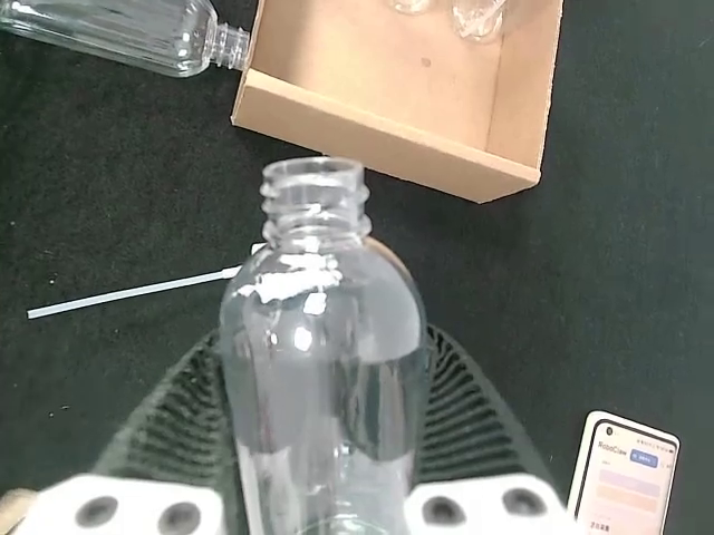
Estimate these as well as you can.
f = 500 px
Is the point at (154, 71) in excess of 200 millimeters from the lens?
yep
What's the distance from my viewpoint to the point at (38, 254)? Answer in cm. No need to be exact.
The point at (38, 254) sits about 22 centimeters away.
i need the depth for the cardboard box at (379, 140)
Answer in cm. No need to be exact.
That's 23 centimeters.
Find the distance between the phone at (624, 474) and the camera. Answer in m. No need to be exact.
Depth: 0.31 meters.
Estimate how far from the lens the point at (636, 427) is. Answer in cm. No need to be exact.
Approximately 32 centimeters.
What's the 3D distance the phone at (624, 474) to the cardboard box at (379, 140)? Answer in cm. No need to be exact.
Roughly 26 centimeters.
